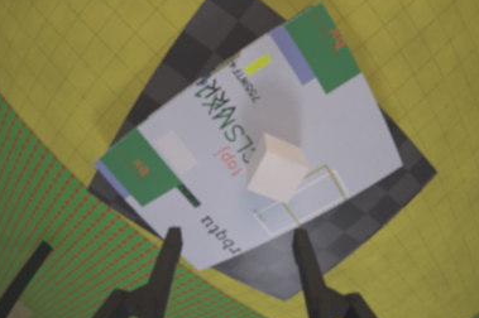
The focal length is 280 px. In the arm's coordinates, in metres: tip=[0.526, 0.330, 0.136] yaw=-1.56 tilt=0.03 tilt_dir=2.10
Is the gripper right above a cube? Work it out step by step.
Cube: at (276, 169)
Going straight down, the gripper lands at: (240, 181)
Offset right in the image ≈ 0.024 m
Offset up in the image ≈ 0.029 m
Image right, in the arm's axes = (cos(yaw), sin(yaw)) = (cos(-1.56), sin(-1.56)) = (0.011, -1.000)
Image up, in the arm's axes = (-sin(yaw), cos(yaw)) = (1.000, 0.011)
Move = offset right × image right + offset up × image up = 0.024 × (0.011, -1.000) + 0.029 × (1.000, 0.011) = (0.029, -0.024) m
New position = tip + move = (0.526, 0.330) + (0.029, -0.024) = (0.555, 0.306) m
Length of the move = √(0.029² + (-0.024)²) = 0.038 m
Lined up (within 0.02 m)? 0.038 ≥ 0.02, so no
